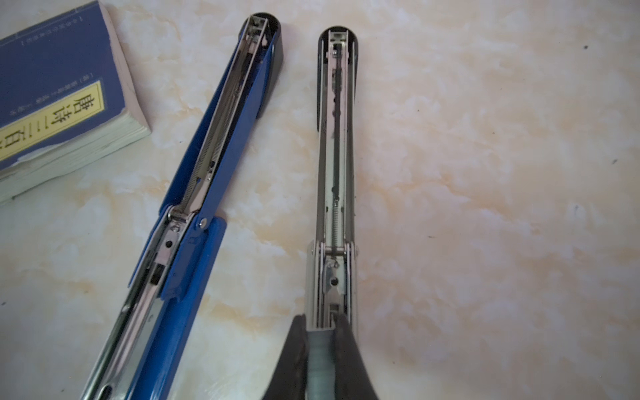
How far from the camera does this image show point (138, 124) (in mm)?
158

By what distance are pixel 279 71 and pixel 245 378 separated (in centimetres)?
20.2

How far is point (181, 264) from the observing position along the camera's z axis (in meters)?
0.12

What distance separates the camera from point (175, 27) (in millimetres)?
193

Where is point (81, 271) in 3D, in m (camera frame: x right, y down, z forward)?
(-0.156, 0.044, 0.147)

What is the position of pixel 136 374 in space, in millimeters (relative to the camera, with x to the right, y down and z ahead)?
(-94, 84, 116)

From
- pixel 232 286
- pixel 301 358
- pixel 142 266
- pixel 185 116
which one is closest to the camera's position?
pixel 301 358

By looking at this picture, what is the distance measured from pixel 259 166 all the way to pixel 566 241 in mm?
211

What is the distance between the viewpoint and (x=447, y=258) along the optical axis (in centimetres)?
14.5

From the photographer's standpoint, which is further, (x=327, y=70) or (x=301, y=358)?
(x=327, y=70)

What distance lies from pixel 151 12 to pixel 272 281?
24.0cm

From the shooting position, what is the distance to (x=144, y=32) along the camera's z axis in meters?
0.19

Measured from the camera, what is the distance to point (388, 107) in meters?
0.17

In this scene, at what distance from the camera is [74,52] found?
172 mm

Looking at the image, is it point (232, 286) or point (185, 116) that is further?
point (185, 116)

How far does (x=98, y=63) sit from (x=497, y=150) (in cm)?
29.9

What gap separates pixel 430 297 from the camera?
140 mm

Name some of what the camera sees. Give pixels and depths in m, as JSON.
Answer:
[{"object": "grey stapler", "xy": [335, 155], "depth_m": 0.138}, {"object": "grey staple strip", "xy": [320, 360], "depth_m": 0.077}]
